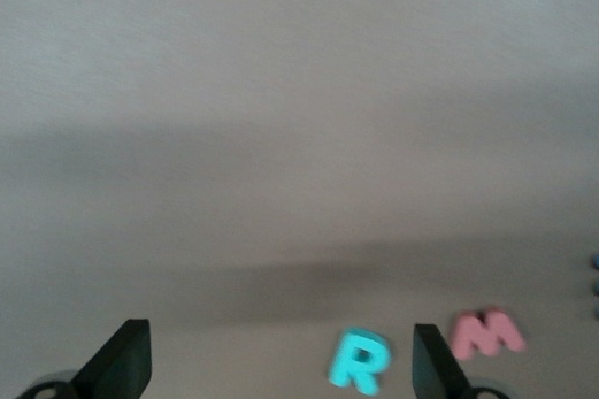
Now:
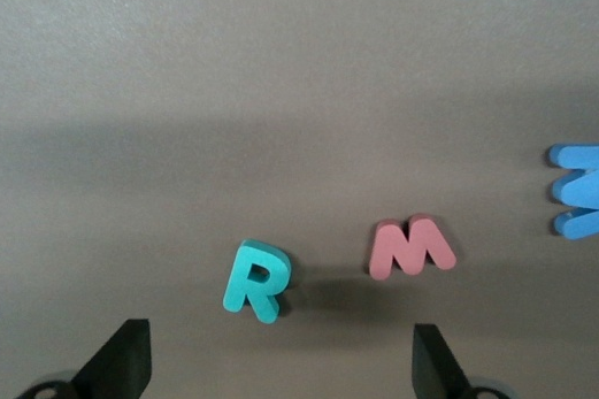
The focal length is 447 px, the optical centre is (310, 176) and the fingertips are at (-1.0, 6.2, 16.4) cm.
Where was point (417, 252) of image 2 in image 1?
[492, 338]
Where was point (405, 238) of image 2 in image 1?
[482, 327]
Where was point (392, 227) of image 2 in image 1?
[471, 318]
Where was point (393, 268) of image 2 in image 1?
[471, 348]
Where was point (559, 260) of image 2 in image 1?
out of view
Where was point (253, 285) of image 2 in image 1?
[357, 364]
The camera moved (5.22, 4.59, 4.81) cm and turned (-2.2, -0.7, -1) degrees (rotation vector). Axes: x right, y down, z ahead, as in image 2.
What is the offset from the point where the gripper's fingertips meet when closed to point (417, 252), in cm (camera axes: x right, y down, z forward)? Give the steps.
In image 1: (492, 338)
Lens distortion: small
Corrected for the turn = (492, 338) rotated by (2.2, 0.7, 1) degrees = (493, 323)
Disparity in x = 493 - 417 = 76 px
Pixels from centre = 493 - 310 = 183 px
Depth = (focal length · move right - pixels from centre · move ahead) / disparity = (447 · 5.22 - 183 · 4.81) / 76 = (2333.34 - 880.23) / 76 = 1453.11 / 76 = 19.1 cm
Right of the camera = (x - centre x) · depth / focal length = (417 - 310) · 19.1 / 447 = 4.6 cm
Down from the camera = (y - centre y) · depth / focal length = (252 - 176) · 19.1 / 447 = 3.2 cm
From the fingertips = (right, down, depth) - fingertips = (4.6, 3.2, 19.1) - (-1.0, 6.2, 16.4) = (5.6, -3.0, 2.7) cm
Would closing now pinch that exact spot? no
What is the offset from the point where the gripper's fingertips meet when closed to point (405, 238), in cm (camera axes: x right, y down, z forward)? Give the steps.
In image 1: (482, 327)
Lens distortion: small
Corrected for the turn = (482, 327) rotated by (2.2, 0.7, 1) degrees = (484, 312)
Disparity in x = 484 - 405 = 79 px
Pixels from centre = 484 - 310 = 174 px
Depth = (focal length · move right - pixels from centre · move ahead) / disparity = (447 · 5.22 - 174 · 4.81) / 79 = (2333.34 - 836.94) / 79 = 1496.4 / 79 = 18.9 cm
Right of the camera = (x - centre x) · depth / focal length = (405 - 310) · 18.9 / 447 = 4.0 cm
Down from the camera = (y - centre y) · depth / focal length = (238 - 176) · 18.9 / 447 = 2.6 cm
From the fingertips = (right, down, depth) - fingertips = (4.0, 2.6, 18.9) - (-1.0, 6.2, 16.4) = (5.0, -3.6, 2.5) cm
Would closing now pinch that exact spot? no
